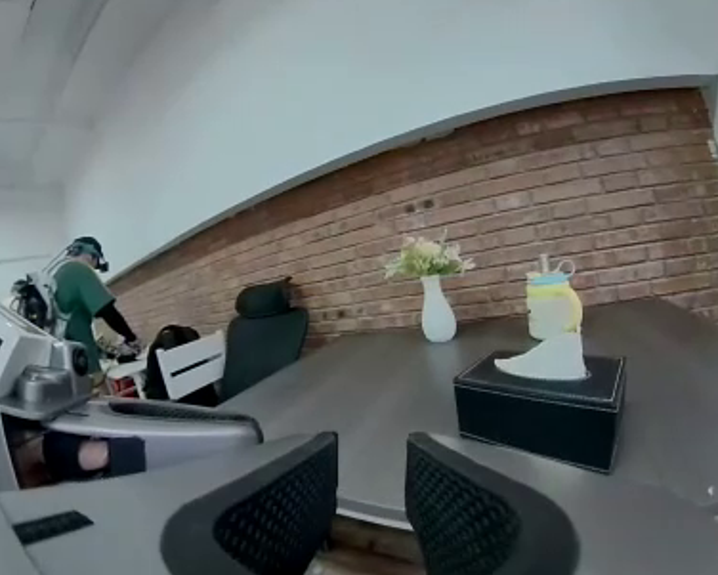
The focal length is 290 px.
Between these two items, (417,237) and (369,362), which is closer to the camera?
(369,362)

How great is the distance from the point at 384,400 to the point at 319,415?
0.441 feet

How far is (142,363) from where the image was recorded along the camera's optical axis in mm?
1418

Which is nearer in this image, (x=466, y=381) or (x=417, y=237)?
(x=466, y=381)

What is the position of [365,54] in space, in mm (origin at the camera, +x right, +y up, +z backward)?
(13, 813, -845)

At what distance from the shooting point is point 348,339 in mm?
1107

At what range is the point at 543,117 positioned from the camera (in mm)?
756

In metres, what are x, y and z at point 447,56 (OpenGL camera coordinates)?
(0.268, 0.727, -0.734)

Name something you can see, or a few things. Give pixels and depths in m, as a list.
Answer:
- tissue box (541, 411): 0.272 m

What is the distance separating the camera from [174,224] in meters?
1.46

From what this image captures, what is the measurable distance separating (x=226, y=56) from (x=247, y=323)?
4.266ft

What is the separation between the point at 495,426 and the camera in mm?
323

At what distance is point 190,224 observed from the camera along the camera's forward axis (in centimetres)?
139.4

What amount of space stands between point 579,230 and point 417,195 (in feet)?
1.85

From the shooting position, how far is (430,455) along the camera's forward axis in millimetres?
88

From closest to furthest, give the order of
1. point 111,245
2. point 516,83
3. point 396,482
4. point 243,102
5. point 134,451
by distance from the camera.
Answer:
1. point 134,451
2. point 396,482
3. point 516,83
4. point 243,102
5. point 111,245

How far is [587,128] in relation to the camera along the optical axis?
69.9 centimetres

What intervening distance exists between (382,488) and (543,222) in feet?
2.91
